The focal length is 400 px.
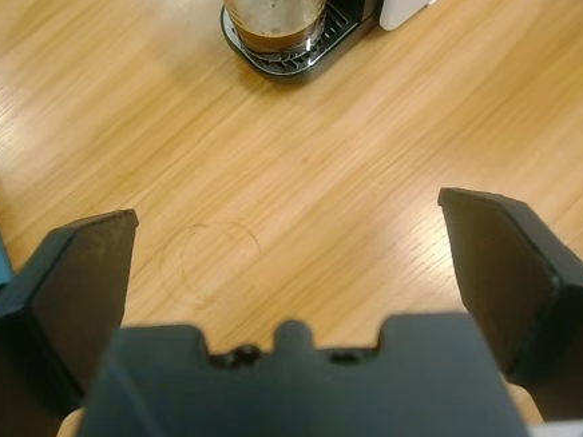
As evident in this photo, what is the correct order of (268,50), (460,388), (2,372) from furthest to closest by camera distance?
(268,50) > (2,372) > (460,388)

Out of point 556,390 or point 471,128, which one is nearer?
point 556,390

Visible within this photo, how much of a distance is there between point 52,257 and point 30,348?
1.9cm

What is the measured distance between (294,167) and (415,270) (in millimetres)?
110

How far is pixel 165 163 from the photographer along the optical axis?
29.0 cm

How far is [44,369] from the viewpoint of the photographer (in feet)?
0.255

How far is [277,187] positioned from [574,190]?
0.204 meters

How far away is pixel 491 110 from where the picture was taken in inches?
11.36

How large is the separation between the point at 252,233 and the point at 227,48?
143mm

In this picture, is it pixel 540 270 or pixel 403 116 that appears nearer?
pixel 540 270

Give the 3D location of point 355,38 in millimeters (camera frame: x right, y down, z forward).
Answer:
(45, -129, 291)

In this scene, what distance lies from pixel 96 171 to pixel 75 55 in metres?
0.097

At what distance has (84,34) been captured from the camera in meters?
0.315

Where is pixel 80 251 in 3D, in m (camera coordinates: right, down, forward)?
(-0.048, 0.008, 0.091)

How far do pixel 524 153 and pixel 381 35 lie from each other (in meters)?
0.134

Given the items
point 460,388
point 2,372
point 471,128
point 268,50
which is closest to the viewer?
point 460,388

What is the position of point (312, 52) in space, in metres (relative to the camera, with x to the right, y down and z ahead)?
(0.014, -0.113, 0.277)

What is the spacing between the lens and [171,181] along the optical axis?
11.32 inches

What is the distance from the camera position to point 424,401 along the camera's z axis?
0.151 feet

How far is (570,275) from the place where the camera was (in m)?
0.073

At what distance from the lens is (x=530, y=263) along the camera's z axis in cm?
8.1

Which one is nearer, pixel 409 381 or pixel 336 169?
pixel 409 381

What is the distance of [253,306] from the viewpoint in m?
0.267
